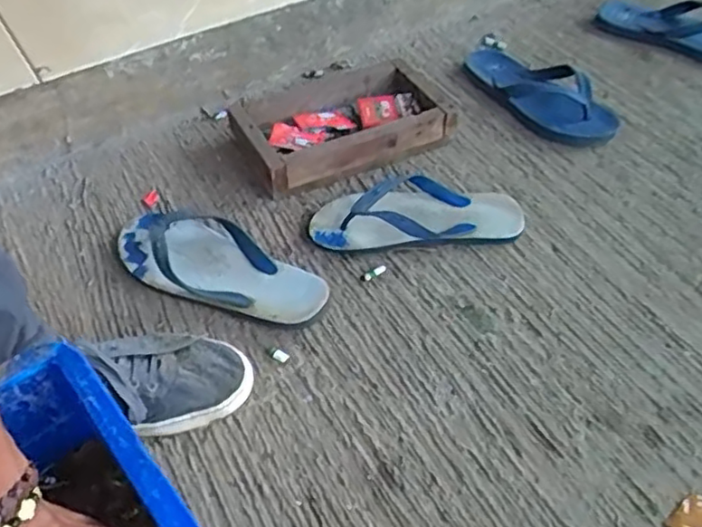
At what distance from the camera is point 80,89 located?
87.1cm

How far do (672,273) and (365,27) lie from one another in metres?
0.592

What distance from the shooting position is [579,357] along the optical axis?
67.1cm

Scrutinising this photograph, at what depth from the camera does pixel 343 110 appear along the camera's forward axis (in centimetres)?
93.0

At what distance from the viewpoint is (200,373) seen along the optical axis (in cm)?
61.2

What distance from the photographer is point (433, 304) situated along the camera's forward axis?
2.349 feet

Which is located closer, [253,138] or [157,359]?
[157,359]

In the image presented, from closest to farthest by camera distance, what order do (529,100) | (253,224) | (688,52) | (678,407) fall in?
(678,407), (253,224), (529,100), (688,52)

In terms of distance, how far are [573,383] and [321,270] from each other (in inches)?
11.60

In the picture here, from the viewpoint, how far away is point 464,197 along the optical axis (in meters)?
0.813

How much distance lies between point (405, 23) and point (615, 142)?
39.7 centimetres

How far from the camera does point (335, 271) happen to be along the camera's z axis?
29.52 inches

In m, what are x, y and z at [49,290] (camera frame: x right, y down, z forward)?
(-0.336, 0.030, 0.727)

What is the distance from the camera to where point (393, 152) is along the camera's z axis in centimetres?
87.2

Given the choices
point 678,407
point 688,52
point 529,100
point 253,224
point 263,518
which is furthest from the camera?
point 688,52

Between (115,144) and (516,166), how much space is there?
1.795 feet

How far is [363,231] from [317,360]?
172 millimetres

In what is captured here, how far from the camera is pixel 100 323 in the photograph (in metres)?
0.703

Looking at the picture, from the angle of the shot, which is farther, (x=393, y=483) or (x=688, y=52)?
(x=688, y=52)

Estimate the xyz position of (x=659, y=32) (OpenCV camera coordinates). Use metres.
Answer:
(0.508, -0.381, 1.079)

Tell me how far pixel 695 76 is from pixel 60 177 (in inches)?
37.26

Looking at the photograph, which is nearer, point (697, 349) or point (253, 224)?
point (697, 349)

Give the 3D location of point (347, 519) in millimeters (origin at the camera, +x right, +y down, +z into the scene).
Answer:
(-3, 218, 558)
